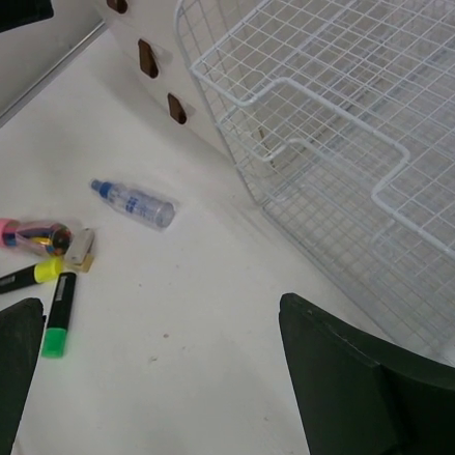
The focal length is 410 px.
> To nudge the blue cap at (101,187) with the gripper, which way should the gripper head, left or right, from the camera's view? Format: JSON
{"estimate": "left"}
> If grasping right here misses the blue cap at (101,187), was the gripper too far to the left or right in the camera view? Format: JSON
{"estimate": "right"}
